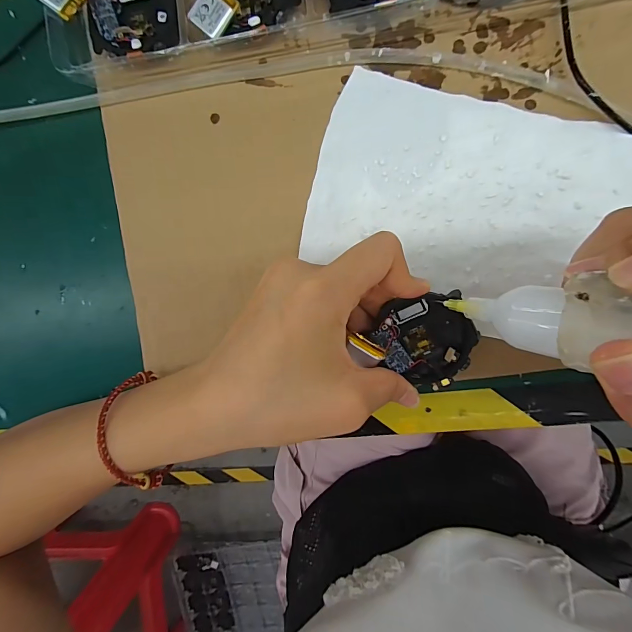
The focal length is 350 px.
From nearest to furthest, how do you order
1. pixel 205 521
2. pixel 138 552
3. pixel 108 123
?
pixel 108 123, pixel 138 552, pixel 205 521

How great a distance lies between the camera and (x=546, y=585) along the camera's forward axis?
8.42 inches

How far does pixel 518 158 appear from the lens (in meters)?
0.191

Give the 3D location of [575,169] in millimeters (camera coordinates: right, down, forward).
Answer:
(135, -78, 190)

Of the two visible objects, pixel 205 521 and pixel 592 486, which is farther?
pixel 205 521

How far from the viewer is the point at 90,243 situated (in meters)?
0.214

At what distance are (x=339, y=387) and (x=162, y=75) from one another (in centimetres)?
20.6

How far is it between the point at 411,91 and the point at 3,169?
261 millimetres

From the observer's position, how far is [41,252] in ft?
0.708

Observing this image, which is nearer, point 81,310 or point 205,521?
point 81,310

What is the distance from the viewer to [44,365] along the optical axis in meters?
0.228

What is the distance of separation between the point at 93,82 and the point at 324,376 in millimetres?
224

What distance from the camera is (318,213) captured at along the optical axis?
20.0 centimetres

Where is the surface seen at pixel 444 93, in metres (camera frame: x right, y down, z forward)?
(0.070, -0.124, 0.191)

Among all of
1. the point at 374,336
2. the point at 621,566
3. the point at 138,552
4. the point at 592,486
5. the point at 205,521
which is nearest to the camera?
the point at 374,336

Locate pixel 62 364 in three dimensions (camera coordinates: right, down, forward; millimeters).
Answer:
(-173, 32, 228)

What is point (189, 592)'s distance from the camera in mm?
989

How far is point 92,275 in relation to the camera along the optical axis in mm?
217

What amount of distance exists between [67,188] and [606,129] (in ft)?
1.024

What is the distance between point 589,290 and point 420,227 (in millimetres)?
97

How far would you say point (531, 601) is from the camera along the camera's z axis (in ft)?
0.697

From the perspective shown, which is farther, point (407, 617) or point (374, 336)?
point (407, 617)

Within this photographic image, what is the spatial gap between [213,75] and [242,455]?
3.415 ft
